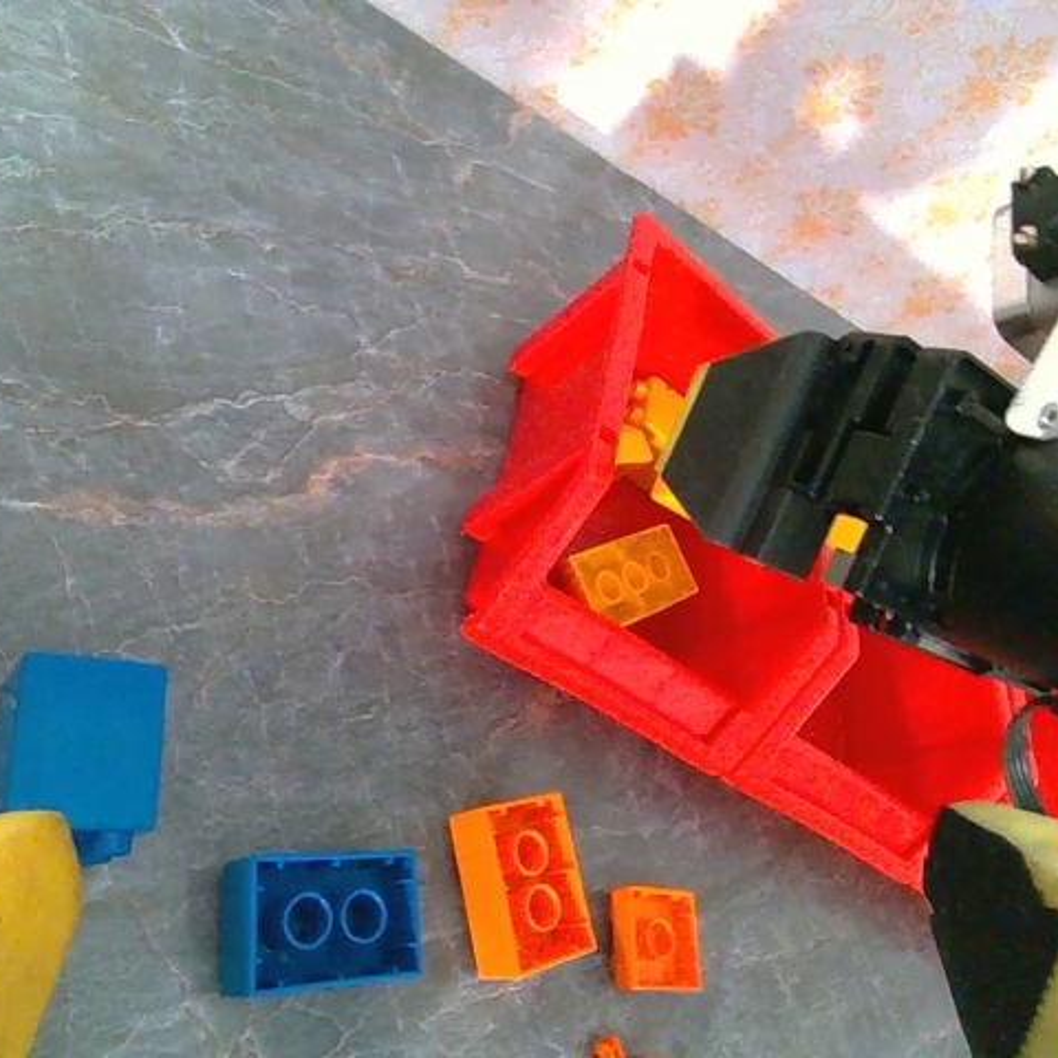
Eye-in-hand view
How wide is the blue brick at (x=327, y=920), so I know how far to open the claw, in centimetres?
3.1cm

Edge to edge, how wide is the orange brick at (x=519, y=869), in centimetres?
3.7cm

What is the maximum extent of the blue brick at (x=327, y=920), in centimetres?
5.1cm

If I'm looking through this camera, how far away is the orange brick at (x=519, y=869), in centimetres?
25.9cm

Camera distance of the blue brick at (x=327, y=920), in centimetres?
21.9cm

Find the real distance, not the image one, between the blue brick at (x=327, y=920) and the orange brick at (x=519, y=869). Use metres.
0.064m

